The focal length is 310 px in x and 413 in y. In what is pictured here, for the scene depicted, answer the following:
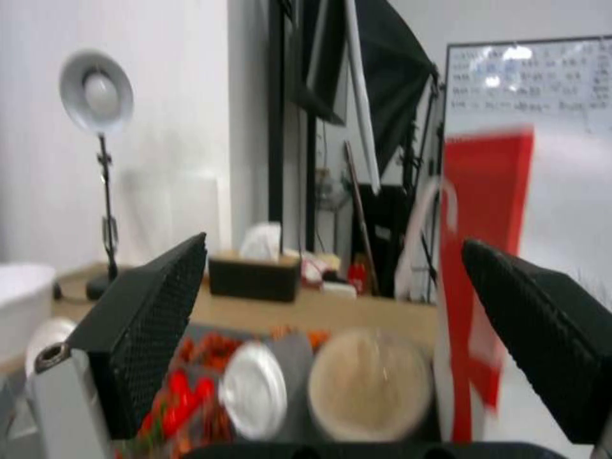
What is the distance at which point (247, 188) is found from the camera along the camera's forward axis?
3.204 feet

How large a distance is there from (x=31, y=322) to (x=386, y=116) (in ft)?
3.974

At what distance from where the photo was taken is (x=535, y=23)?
2.178 meters

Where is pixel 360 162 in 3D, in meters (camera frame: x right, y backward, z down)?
(0.466, -2.755, -0.450)

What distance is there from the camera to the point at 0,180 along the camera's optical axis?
3.598 ft

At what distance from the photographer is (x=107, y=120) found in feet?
2.102

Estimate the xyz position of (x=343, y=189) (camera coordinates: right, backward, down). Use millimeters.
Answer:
(273, -2403, -237)

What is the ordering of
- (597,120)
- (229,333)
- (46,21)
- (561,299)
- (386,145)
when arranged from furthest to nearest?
(597,120)
(386,145)
(46,21)
(229,333)
(561,299)

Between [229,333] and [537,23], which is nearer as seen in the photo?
[229,333]

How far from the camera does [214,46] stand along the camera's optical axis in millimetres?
830

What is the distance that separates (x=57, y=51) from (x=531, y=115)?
2.662 metres

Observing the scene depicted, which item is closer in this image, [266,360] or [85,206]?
[266,360]

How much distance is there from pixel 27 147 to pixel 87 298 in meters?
0.590

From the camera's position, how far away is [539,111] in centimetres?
215.7

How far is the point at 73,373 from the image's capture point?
6.3cm

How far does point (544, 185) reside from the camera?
204 mm

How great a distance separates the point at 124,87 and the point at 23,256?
0.870 meters

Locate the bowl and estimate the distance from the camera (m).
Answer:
(370, 383), 0.465 m
